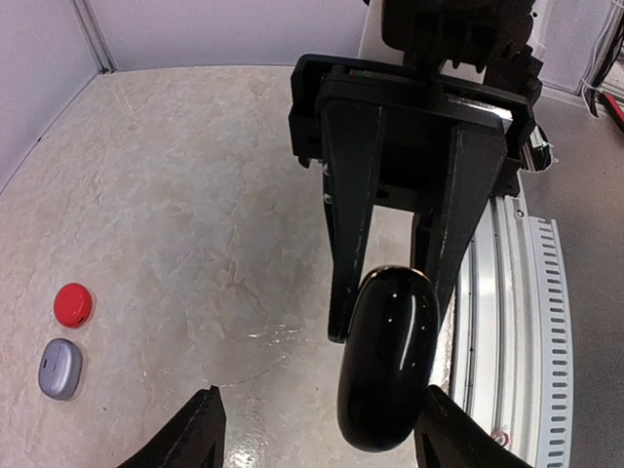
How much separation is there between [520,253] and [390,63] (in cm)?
28.4

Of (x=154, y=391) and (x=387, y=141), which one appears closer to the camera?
(x=387, y=141)

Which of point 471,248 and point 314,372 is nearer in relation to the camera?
point 314,372

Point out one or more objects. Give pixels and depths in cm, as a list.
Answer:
- silvery grey case [58,369]: 24.9 cm
- charging case [389,362]: 7.5 cm
- ribbed metal rail [531,323]: 27.7 cm
- red case [73,305]: 29.6 cm

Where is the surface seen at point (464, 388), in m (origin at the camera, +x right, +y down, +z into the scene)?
(0.129, 0.131, 0.254)

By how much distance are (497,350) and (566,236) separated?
0.563 feet

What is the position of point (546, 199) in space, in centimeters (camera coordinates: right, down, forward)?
(28.4, -4.3, 35.2)

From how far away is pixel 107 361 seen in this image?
0.281 meters

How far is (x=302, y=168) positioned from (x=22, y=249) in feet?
1.328

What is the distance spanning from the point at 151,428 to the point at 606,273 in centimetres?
49.7

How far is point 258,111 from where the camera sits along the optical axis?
46.3 cm

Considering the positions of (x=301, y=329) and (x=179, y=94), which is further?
(x=179, y=94)

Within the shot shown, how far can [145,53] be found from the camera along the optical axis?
24.84 inches

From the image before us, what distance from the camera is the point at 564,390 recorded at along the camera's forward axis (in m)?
0.236

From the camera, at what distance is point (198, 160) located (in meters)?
0.417

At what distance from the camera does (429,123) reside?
4.41 inches

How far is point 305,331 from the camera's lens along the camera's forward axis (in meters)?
0.293

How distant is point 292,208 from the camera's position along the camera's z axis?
366 mm
